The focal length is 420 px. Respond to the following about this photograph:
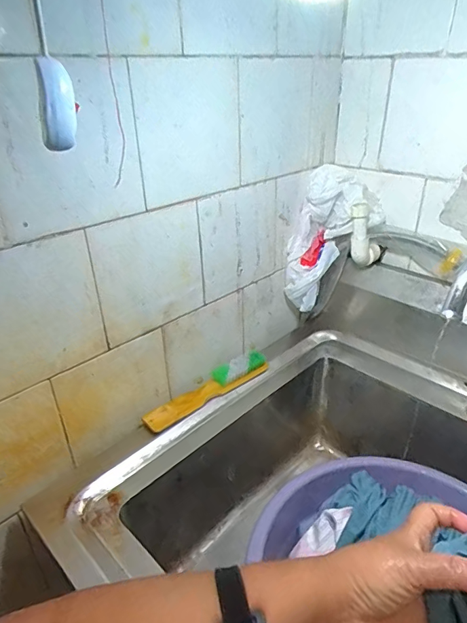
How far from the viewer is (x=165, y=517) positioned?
1.780 feet

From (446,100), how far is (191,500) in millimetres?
636

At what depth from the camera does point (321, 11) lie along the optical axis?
0.570 metres

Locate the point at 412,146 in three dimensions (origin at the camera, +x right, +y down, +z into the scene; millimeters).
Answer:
(259, -238, 614)

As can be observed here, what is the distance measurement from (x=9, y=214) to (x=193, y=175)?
216 mm

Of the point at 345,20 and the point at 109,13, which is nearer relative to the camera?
the point at 109,13

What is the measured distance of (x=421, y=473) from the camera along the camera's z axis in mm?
576

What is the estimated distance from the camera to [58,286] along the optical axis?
0.434 m

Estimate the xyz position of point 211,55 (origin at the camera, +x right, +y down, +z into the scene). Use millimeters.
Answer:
(-25, -288, 477)

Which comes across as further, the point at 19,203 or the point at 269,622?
the point at 19,203

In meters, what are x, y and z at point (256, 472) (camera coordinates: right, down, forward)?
(0.037, 0.258, 0.678)

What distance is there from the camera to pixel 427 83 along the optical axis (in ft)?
1.888

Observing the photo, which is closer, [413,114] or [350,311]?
[413,114]

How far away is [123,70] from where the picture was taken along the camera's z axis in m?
0.405

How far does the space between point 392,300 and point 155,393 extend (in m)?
0.394

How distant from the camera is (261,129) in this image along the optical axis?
571mm

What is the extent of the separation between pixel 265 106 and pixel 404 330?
39.6cm

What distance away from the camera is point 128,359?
531mm

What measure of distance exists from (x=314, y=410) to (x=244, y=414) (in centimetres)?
19.7

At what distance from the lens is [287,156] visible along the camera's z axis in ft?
2.042

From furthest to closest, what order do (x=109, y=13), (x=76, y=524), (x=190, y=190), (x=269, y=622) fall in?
(x=190, y=190) → (x=76, y=524) → (x=109, y=13) → (x=269, y=622)

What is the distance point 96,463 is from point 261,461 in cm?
27.0

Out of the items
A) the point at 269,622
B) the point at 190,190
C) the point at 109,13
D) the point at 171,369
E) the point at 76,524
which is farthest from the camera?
the point at 171,369
